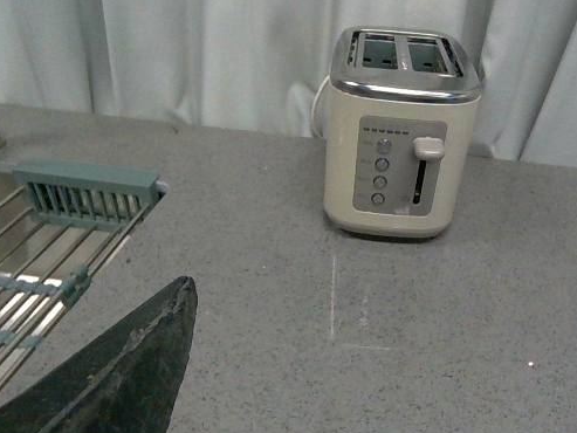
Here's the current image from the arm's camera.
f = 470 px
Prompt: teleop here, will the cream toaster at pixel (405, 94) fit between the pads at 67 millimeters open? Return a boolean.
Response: false

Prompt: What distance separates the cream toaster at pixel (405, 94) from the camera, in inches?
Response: 17.0

